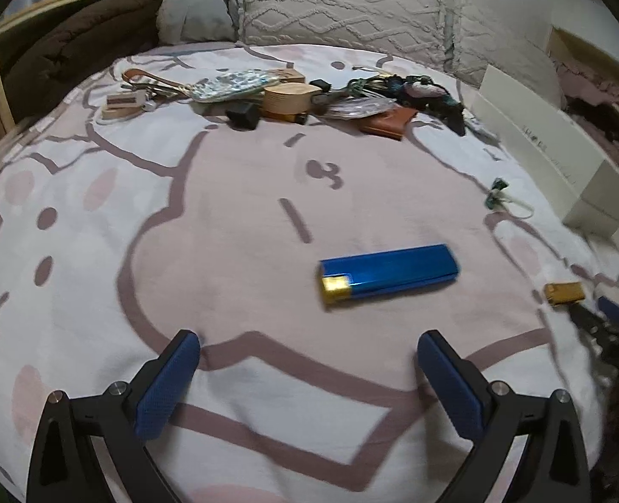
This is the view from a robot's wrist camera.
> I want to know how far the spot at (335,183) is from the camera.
From where the picture was taken, the spot at (335,183) is about 18cm away.
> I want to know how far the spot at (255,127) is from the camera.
From where the picture was taken, the spot at (255,127) is about 23cm away.
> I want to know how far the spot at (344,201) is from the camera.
From where the picture was taken, the spot at (344,201) is about 17cm away.
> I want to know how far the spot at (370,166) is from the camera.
From where the picture was taken, the spot at (370,166) is about 21cm away.
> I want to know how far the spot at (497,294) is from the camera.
From where the picture was taken, the spot at (497,294) is about 13cm away.
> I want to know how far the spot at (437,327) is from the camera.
From where the picture was taken, the spot at (437,327) is about 12cm away.
